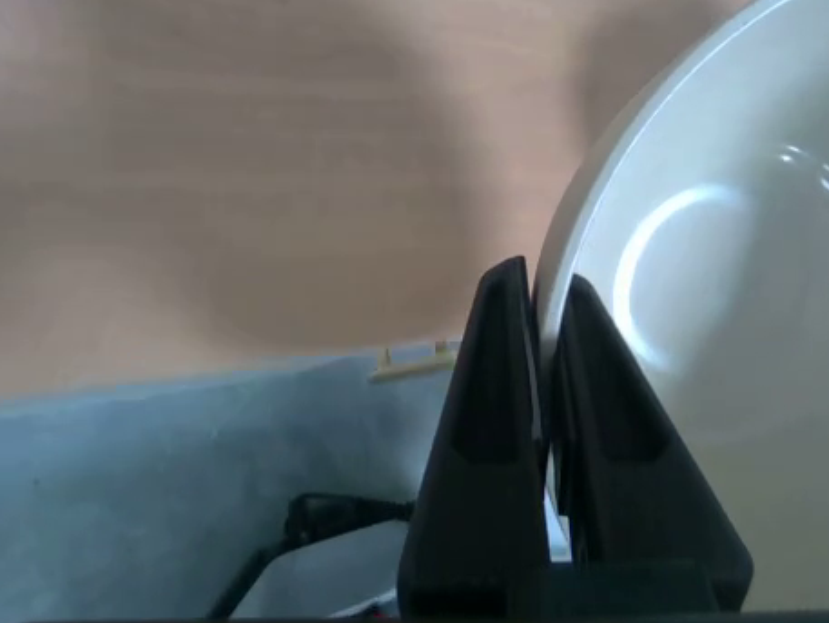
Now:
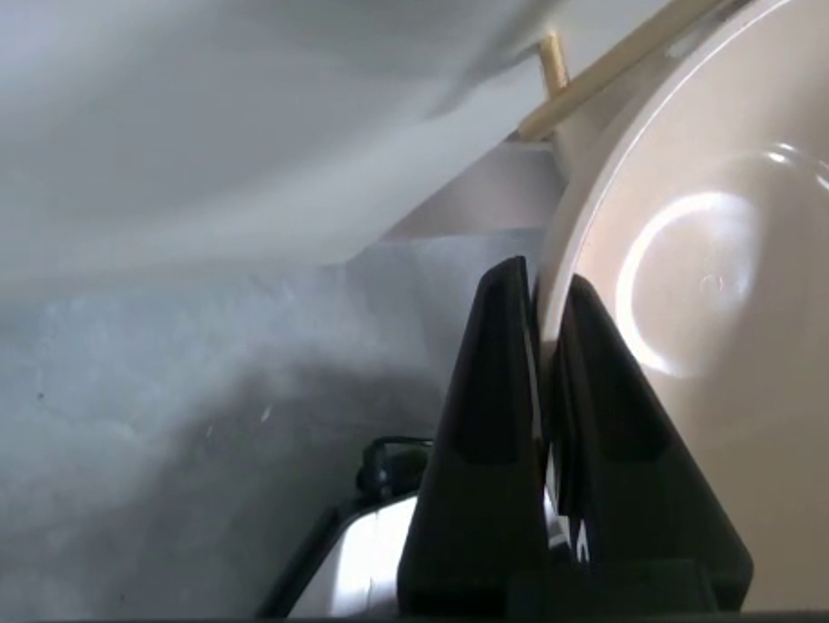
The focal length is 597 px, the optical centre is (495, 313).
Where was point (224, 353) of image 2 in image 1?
[183, 427]
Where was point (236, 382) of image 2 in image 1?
[193, 451]
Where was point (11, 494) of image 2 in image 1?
[0, 547]
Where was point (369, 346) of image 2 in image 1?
[307, 418]
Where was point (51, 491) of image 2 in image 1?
[33, 543]
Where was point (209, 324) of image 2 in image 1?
[172, 403]
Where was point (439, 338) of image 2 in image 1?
[368, 411]
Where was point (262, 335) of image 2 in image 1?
[216, 411]
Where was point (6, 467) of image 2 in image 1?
out of view
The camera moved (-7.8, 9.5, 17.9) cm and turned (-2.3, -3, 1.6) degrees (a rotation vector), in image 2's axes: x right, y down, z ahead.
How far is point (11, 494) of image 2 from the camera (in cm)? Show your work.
Same point in image 1: (0, 547)
Lens distortion: too large to triangulate
Estimated depth: about 59.9 cm
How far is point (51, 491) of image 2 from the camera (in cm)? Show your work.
Same point in image 1: (33, 543)
Lens distortion: small
Without the rotation = (33, 543) rotated by (2.3, 3, -1.6) degrees = (93, 520)
Disparity in x = 93 - 51 = 42 px
Pixels from centre = 93 - 495 = -402 px
Depth = (focal length * move right - pixels from centre * move ahead) / disparity = (597 * (-7.8) - (-402) * 17.9) / 42 = (-4656.6 - (-7195.8)) / 42 = 2539.2 / 42 = 60.5 cm
